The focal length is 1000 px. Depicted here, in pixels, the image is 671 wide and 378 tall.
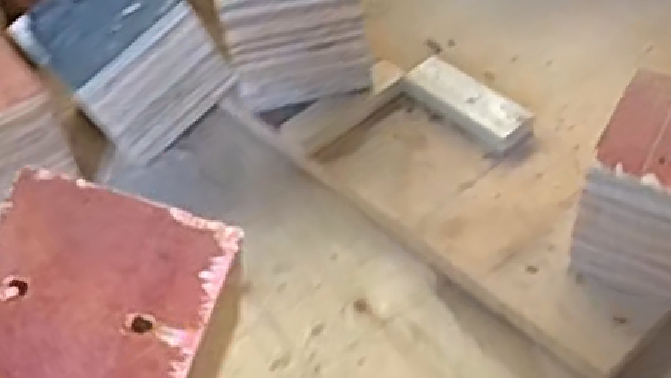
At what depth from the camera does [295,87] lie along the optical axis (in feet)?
2.27

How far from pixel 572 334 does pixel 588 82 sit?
21.9 cm

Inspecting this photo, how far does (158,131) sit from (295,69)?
11.0 centimetres

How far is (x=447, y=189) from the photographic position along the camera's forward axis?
65.6cm

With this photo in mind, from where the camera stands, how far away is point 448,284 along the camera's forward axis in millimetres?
620

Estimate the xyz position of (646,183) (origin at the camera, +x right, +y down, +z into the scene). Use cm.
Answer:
(16.5, -0.3, 52.2)

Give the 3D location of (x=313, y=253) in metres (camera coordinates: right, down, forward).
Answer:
(-0.014, 0.042, 0.653)

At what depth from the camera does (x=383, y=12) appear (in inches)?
31.19

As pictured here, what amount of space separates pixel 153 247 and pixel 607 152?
0.26m

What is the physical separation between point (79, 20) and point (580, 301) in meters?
0.37

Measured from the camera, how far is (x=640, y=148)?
53.6 cm

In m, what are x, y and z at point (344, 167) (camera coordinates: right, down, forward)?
(0.006, -0.014, 0.676)

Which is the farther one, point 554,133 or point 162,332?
point 554,133

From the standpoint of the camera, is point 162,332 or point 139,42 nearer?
point 162,332

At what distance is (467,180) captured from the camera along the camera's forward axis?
2.165ft

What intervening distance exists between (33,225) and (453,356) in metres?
0.28

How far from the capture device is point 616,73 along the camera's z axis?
713 mm

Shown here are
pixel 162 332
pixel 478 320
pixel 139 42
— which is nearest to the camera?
pixel 162 332

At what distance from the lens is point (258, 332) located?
0.61m

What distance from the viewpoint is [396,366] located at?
0.58 meters

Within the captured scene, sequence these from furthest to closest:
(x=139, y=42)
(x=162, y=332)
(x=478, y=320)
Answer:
1. (x=139, y=42)
2. (x=478, y=320)
3. (x=162, y=332)

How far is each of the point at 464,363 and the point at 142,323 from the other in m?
0.26

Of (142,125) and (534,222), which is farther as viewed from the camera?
(142,125)
